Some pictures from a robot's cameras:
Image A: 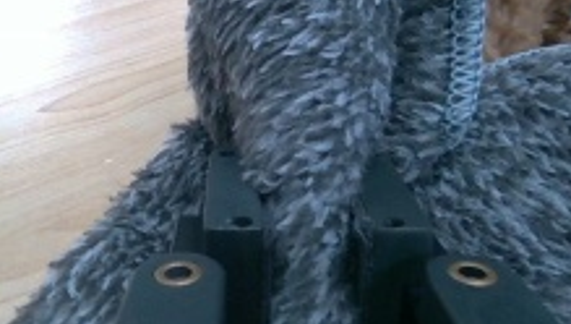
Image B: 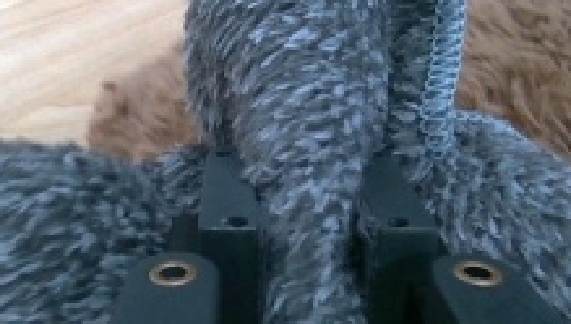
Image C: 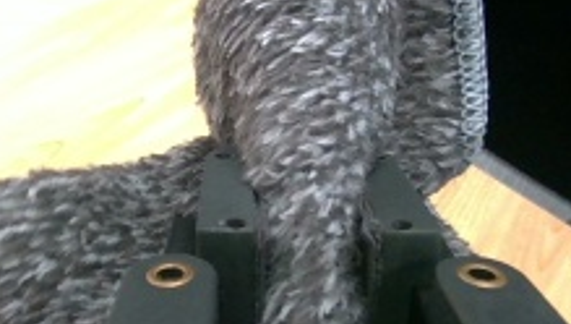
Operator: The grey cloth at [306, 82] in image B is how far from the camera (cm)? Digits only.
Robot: 9.9
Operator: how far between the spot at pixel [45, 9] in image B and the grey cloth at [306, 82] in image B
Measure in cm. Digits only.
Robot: 21.0
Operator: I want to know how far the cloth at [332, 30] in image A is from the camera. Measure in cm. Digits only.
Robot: 10.1
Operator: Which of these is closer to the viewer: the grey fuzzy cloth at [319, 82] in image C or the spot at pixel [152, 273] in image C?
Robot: spot at pixel [152, 273] in image C
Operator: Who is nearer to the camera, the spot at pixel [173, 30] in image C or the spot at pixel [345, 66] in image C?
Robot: spot at pixel [345, 66] in image C
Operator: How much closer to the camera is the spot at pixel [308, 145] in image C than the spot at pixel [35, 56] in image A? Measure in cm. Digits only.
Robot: 15.6
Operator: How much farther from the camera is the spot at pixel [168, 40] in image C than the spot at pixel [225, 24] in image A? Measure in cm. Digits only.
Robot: 33.8
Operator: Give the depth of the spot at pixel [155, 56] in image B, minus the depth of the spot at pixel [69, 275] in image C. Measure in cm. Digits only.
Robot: 16.7
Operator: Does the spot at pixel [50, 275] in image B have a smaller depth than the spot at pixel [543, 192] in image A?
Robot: yep
